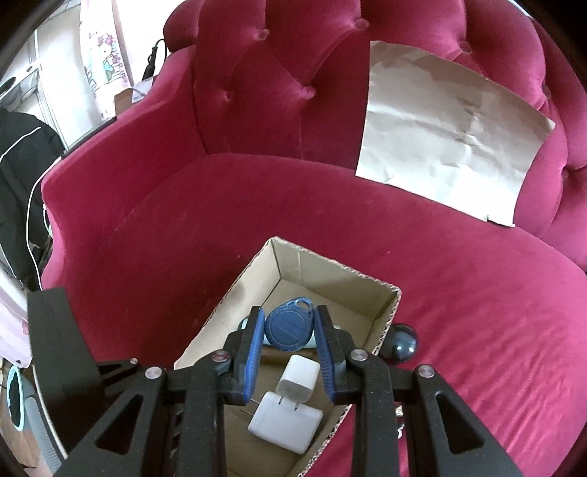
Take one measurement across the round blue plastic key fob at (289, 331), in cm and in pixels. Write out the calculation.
Physical size ≈ 3.0 cm
Endpoints: (289, 300), (289, 352)
Apparent size = 352 - 300 = 52 px
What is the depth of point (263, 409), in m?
0.148
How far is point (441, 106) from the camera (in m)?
0.216
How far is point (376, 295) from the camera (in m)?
0.174
